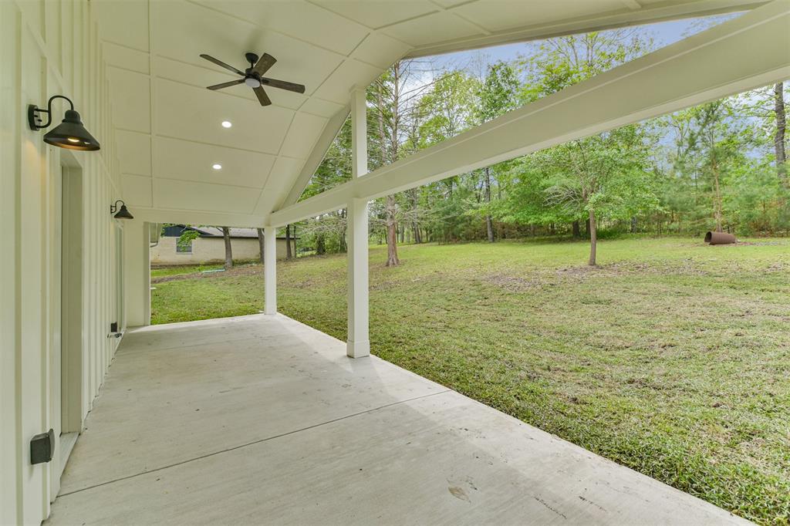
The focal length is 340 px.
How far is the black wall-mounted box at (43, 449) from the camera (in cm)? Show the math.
Endpoints: (52, 429), (31, 464)
Physical size ≈ 20.2 cm
Size in pixels = sqrt((52 - 31)^2 + (464 - 429)^2) = 41 px
Distance from the camera = focal length * physical size / size in pixels = 340 * 20.2 / 41 = 167.5 cm
